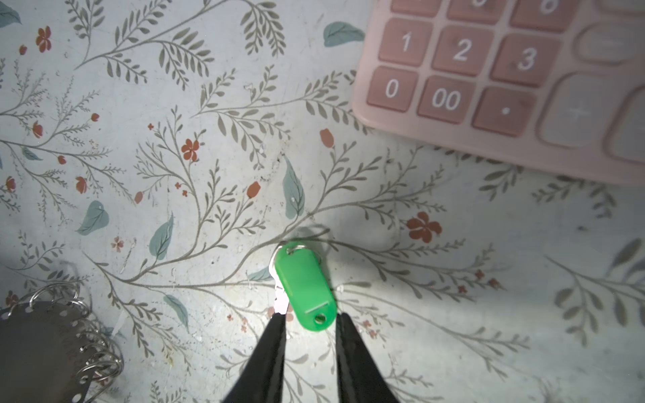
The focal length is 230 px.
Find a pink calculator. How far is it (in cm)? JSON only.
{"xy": [514, 81], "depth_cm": 8.5}
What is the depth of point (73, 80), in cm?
15.8
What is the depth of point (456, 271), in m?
0.109
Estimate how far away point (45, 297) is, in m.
0.181
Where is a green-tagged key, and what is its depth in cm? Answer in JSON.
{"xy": [294, 261], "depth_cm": 11.8}
